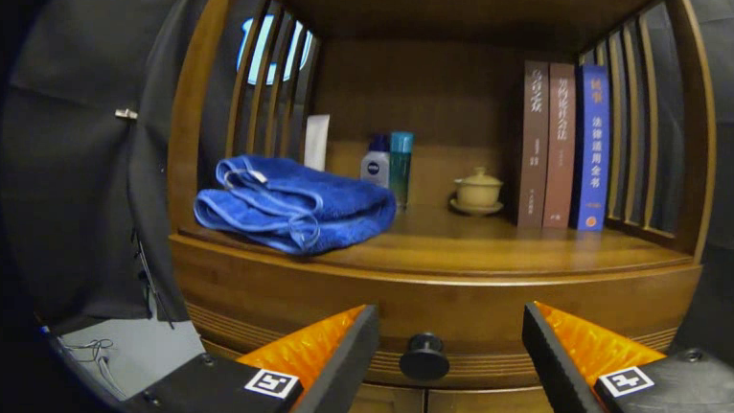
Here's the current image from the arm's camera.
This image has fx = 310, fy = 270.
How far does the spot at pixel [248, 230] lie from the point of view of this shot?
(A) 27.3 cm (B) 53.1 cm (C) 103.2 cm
A
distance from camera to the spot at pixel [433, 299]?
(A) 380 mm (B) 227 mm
B
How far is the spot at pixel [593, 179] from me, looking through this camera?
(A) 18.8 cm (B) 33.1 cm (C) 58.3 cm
B
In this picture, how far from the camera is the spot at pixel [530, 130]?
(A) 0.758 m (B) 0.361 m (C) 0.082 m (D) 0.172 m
B
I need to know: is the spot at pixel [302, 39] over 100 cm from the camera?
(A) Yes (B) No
B
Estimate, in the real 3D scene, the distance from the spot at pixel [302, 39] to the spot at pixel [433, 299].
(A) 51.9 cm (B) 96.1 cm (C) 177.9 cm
A
